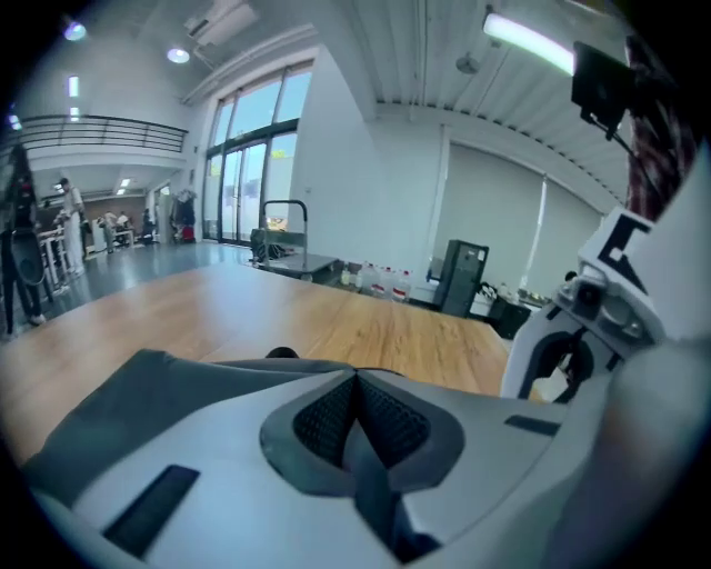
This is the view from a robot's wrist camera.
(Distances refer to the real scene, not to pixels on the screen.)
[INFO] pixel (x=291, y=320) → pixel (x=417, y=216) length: 8 feet
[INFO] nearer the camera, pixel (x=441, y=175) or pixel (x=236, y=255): pixel (x=441, y=175)
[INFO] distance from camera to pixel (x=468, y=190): 6 feet
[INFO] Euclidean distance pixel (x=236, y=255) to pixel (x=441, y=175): 13 feet
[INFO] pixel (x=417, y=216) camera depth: 7 feet
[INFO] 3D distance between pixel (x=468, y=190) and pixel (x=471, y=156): 2 feet
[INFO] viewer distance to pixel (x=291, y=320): 1 foot
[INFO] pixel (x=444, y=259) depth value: 7 feet
